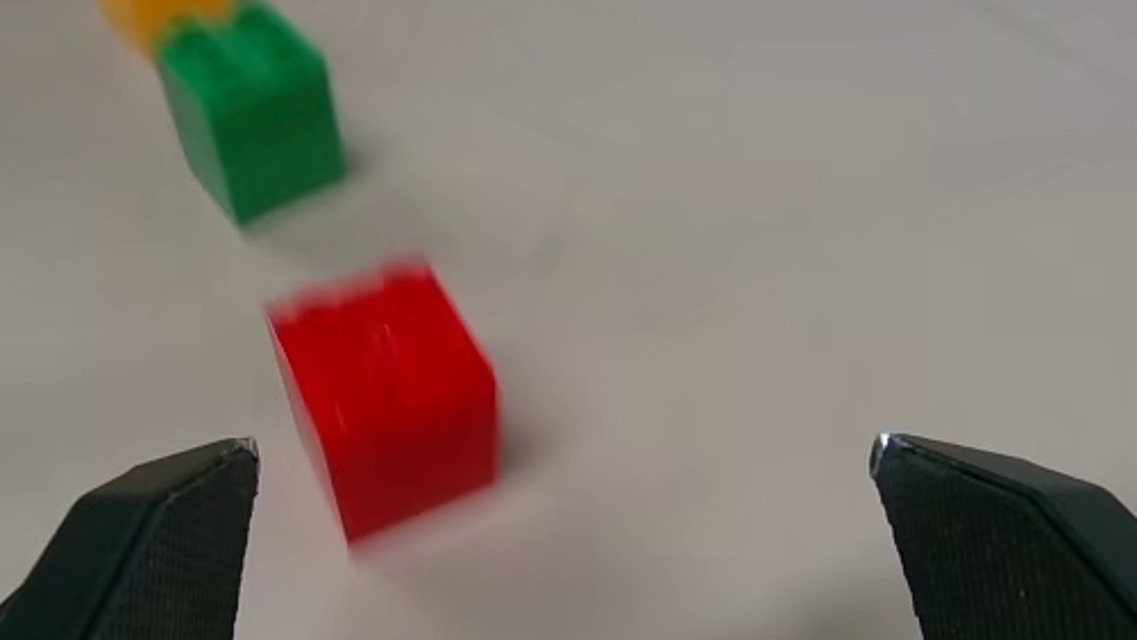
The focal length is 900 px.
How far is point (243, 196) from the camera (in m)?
0.22
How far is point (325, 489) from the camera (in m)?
0.17
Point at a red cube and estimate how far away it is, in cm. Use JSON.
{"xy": [382, 393], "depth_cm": 15.1}
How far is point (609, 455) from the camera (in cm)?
18.8
